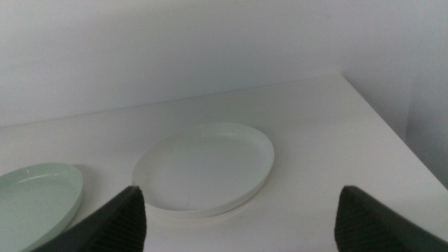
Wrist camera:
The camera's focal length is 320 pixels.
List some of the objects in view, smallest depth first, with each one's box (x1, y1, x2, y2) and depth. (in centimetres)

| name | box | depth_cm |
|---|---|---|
| light green plate | [0, 163, 83, 252] | 41.2 |
| white oval plate | [132, 122, 274, 218] | 41.2 |

